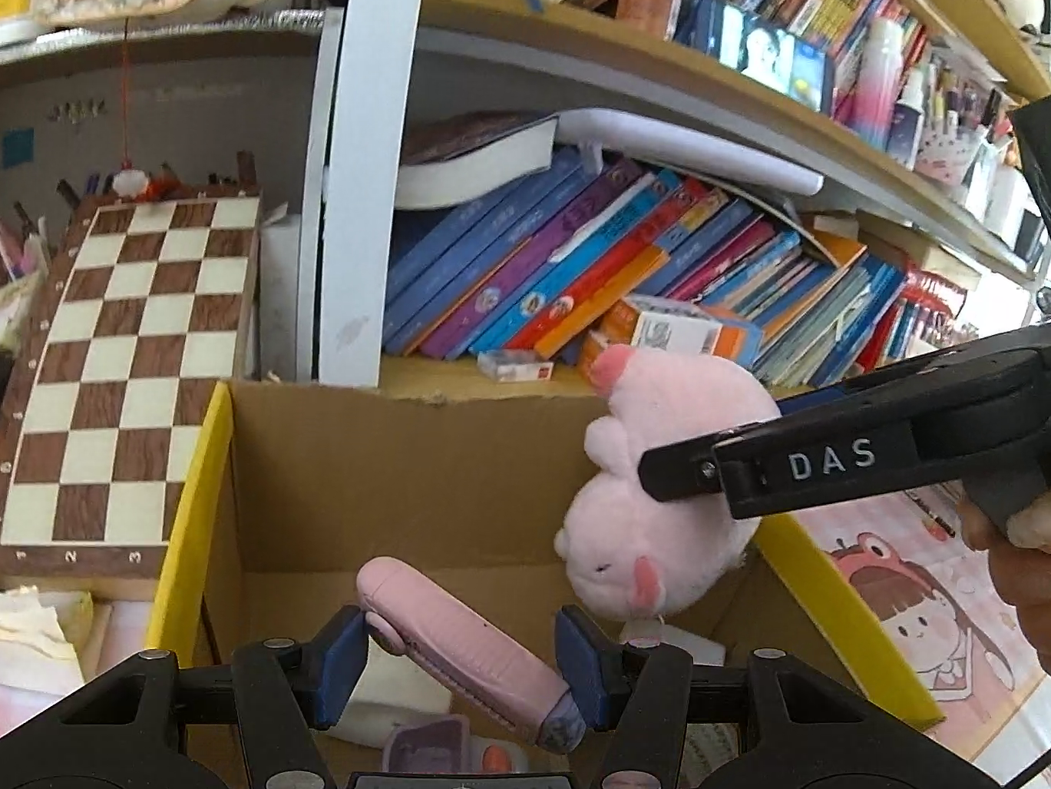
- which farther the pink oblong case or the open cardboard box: the open cardboard box
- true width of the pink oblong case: 2 centimeters
